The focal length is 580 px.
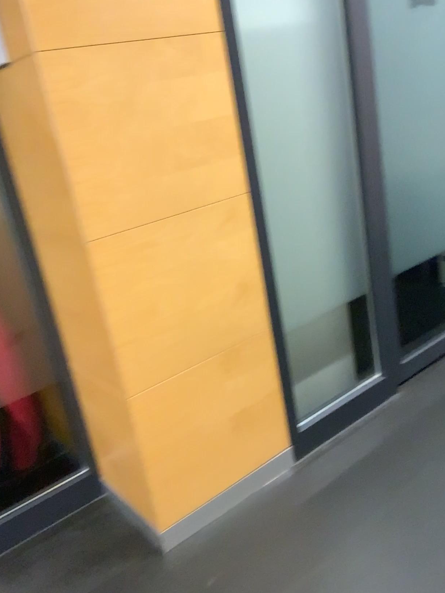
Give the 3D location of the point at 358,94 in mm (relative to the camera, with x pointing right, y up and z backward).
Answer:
(517, 765, -2182)

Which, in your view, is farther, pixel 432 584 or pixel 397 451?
pixel 397 451

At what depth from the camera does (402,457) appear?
87.0 inches

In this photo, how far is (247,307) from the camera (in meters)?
2.02

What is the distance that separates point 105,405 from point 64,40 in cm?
111

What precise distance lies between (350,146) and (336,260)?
47 cm

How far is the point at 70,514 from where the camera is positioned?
225 centimetres

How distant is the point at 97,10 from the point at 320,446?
176cm

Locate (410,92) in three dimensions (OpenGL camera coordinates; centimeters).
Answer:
(80, 87, -246)

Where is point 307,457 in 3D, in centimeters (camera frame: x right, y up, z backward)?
(33, -63, -232)

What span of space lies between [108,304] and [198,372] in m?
0.42

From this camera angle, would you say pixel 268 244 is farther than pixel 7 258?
Yes

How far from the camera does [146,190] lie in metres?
1.71

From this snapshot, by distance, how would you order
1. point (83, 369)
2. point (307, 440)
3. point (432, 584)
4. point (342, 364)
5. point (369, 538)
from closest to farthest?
point (432, 584), point (369, 538), point (83, 369), point (307, 440), point (342, 364)

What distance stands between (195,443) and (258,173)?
0.96 m

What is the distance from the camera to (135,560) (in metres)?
1.95

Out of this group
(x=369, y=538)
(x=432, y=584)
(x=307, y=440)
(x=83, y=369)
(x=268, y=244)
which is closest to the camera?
(x=432, y=584)

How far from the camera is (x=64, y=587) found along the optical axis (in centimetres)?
189

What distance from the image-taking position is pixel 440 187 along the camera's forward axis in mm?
2713

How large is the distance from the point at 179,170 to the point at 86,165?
30 centimetres

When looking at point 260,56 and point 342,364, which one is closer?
point 260,56

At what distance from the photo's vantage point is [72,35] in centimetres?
149

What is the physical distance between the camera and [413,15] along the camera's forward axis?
239 centimetres
